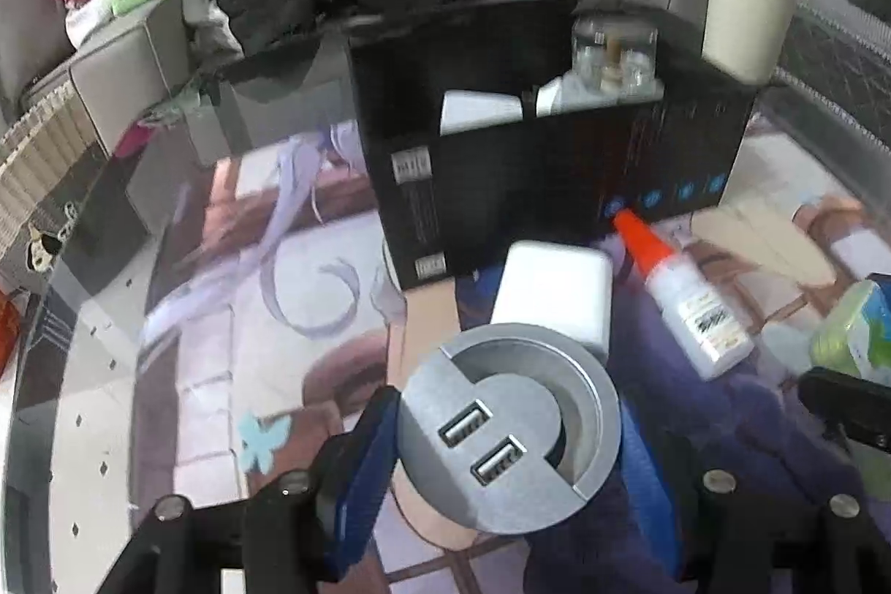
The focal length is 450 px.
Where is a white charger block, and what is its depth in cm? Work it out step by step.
Location: (555, 293)
Edges: (503, 275), (611, 307)
Span in the image = √((611 - 503)² + (307 - 275)²) = 113 px
Actual span ≈ 4.1 cm
Depth = focal length · actual span / span in the image = 450 · 4.1 / 113 = 16.3 cm
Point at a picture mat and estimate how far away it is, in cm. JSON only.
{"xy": [234, 319], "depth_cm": 18.3}
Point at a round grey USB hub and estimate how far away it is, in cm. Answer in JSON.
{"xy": [508, 429], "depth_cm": 10.8}
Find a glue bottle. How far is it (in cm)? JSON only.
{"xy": [687, 297], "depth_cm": 16.7}
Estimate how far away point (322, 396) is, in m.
0.160
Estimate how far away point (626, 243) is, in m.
0.200
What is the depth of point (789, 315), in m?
0.182
